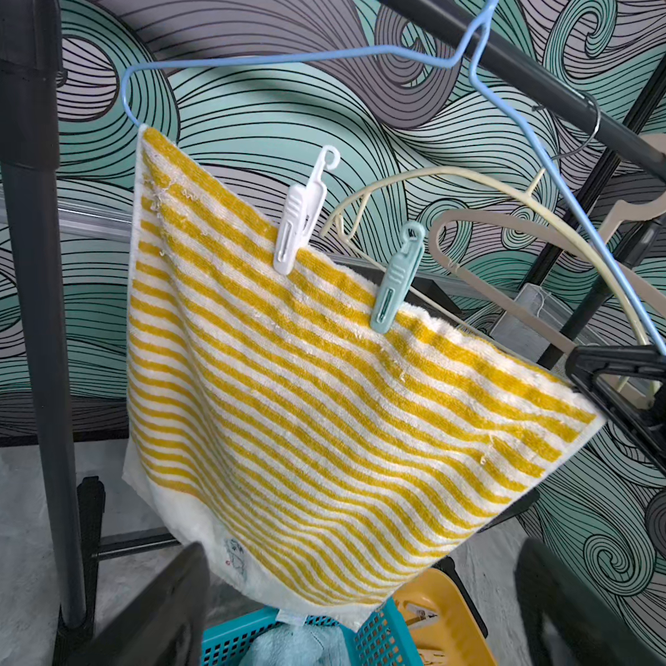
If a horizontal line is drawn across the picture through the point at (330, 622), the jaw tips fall above it.
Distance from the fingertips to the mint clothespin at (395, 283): 0.151 m.
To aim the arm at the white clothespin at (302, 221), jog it 0.037 m to the left and 0.046 m up.
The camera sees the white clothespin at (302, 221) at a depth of 0.226 m.
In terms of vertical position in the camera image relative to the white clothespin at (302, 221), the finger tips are further down.
